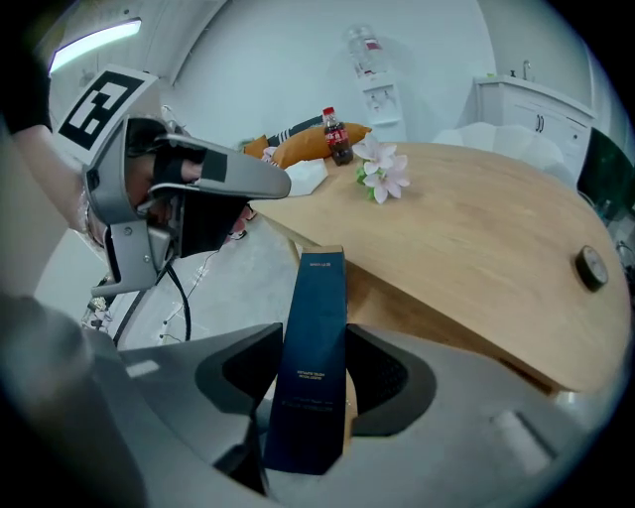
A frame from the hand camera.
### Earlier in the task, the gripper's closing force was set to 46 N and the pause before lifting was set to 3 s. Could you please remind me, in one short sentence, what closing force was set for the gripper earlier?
The gripper's closing force was set to 46 N.

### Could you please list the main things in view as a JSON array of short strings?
["box", "table", "flowers", "bottle", "gripper", "black-and-white square marker", "round dark object", "cushion", "white cabinet", "ceiling light"]

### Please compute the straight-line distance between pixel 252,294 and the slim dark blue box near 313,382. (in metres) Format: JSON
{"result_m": 0.822}

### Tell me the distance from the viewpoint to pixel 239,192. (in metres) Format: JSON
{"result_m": 0.095}

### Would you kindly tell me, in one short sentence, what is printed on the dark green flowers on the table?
The flowers on the table are pale pink to white, not dark green, and no print can be seen on them.

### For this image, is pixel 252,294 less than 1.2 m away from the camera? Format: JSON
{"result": true}

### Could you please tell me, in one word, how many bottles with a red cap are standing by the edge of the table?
One

